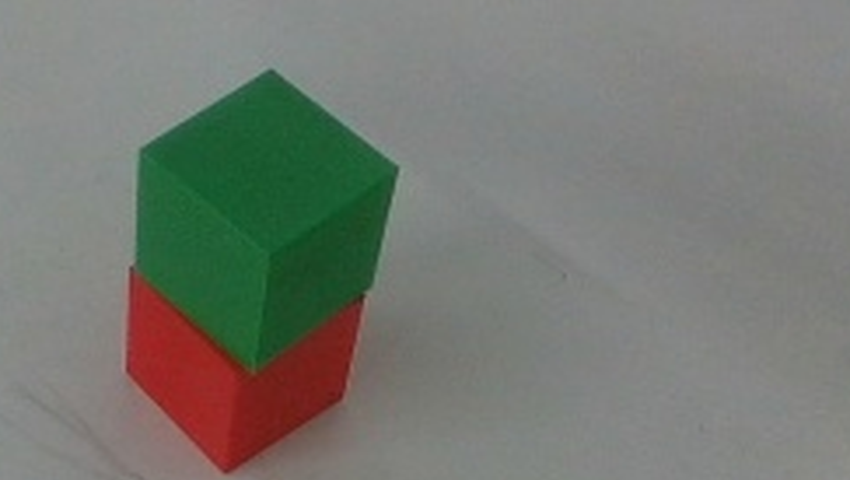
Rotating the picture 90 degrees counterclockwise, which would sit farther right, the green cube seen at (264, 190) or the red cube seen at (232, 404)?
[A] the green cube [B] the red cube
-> B
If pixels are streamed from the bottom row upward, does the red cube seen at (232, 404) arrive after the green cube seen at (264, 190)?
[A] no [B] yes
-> A
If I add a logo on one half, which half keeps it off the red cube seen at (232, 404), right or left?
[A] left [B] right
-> B
